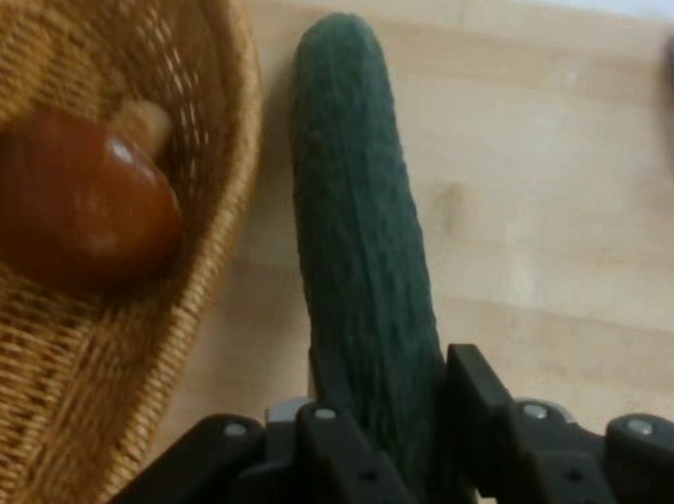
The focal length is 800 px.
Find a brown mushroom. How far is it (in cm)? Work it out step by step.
Pixel: (76, 206)
Endpoints: (69, 112), (90, 293)
Size in pixels = √((90 − 69)² + (293 − 112)²) = 182 px
True size ≈ 6.2 cm
Depth = focal length × true size / size in pixels = 800 × 6.2 / 182 = 27.3 cm
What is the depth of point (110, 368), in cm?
29.9
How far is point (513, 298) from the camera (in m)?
0.317
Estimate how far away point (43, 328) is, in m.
0.308
